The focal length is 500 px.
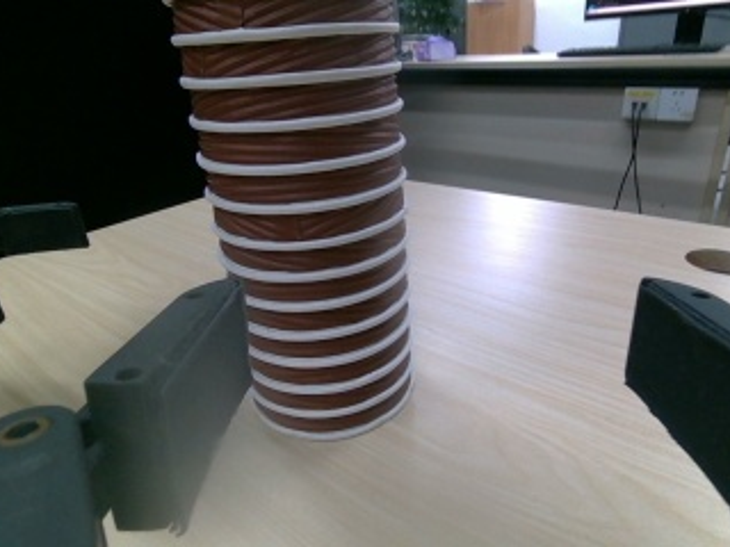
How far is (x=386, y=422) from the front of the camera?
9.47 inches

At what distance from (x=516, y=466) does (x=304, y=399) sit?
9.7 cm

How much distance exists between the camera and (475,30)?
4.28 meters

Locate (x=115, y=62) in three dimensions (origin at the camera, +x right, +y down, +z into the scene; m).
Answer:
(-0.554, -0.470, 1.129)

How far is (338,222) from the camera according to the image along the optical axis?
0.632ft

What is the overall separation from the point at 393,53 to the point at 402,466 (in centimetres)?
17.2

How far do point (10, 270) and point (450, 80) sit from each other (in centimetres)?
141.7

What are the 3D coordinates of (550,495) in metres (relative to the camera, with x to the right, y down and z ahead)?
(0.074, 0.089, 0.193)

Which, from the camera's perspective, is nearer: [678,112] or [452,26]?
[678,112]

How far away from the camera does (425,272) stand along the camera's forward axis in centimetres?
39.3

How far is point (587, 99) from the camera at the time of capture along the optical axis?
53.01 inches

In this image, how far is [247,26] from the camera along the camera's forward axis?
0.16 m

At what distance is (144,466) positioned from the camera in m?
0.07

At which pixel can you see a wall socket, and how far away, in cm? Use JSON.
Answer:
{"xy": [662, 103], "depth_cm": 121.1}

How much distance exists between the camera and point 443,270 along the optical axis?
39.3 centimetres

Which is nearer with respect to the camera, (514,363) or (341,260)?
(341,260)

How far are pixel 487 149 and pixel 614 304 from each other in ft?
4.51

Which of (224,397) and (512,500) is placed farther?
(512,500)
